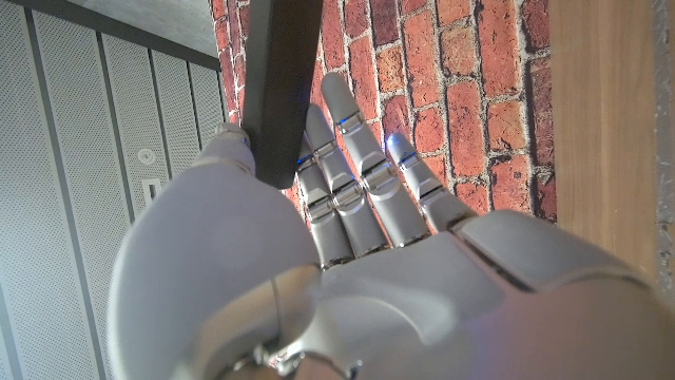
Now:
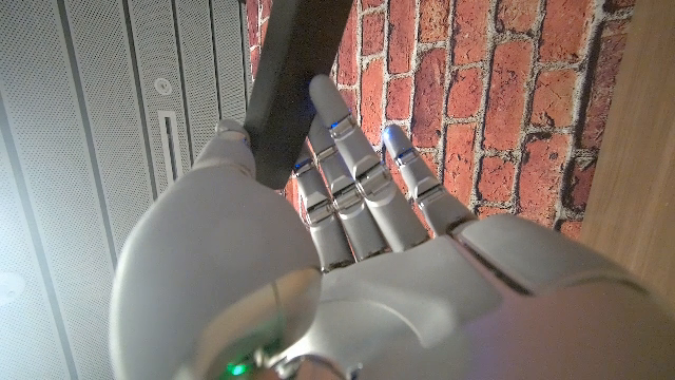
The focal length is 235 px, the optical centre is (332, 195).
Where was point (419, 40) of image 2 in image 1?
[380, 90]
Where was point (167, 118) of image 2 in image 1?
[151, 186]
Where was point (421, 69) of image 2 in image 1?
[386, 114]
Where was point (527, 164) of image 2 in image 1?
[496, 185]
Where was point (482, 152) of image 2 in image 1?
[454, 180]
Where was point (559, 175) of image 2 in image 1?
[526, 192]
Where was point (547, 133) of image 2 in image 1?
[507, 156]
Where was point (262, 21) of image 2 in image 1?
[238, 89]
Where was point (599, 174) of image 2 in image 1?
[560, 187]
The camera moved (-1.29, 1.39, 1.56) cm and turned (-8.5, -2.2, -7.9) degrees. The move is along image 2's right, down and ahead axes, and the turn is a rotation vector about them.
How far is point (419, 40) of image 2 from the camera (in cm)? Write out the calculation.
Same point in image 1: (380, 90)
Lens distortion: small, but non-square pixels can throw off triangulation
Depth ≈ 50.7 cm
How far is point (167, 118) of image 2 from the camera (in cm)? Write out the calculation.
Same point in image 1: (151, 186)
Lens distortion: small
With the camera's turn undone = (151, 186) rotated by (8.5, 2.2, 7.9) degrees = (166, 127)
Shift in y = 127 - 118 = 9 px, too small to triangulate
Depth ≈ 118.9 cm
